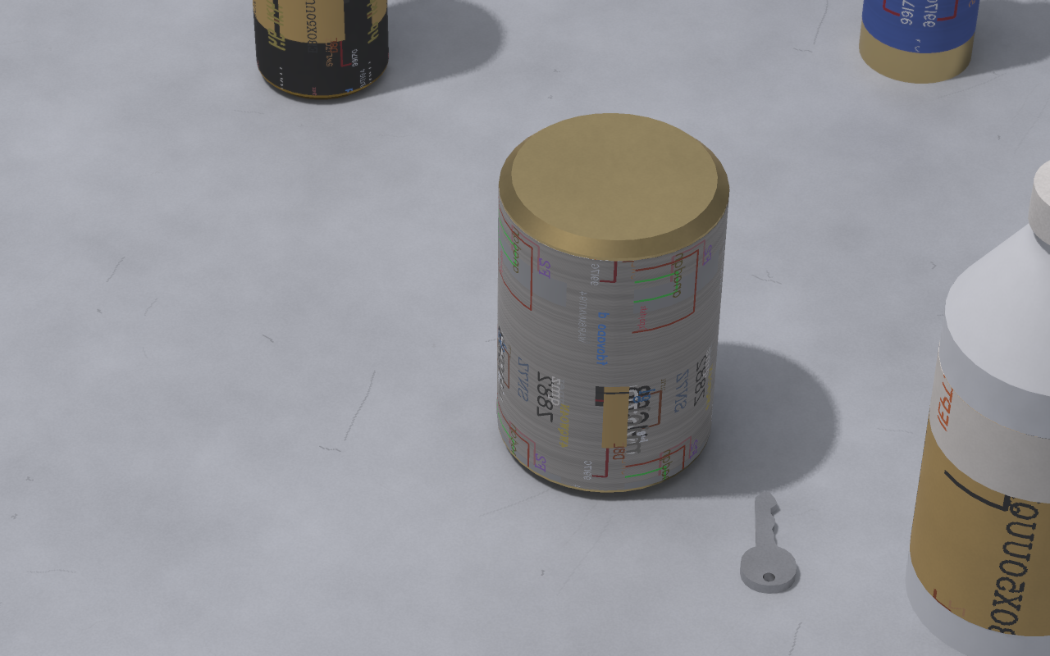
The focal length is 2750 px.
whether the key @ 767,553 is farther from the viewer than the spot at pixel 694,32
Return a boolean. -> False
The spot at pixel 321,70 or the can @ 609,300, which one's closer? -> The can @ 609,300
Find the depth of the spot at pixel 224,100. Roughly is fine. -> 1091 mm
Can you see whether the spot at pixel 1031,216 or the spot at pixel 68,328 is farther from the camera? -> The spot at pixel 68,328
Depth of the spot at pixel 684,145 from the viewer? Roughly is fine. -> 892 mm
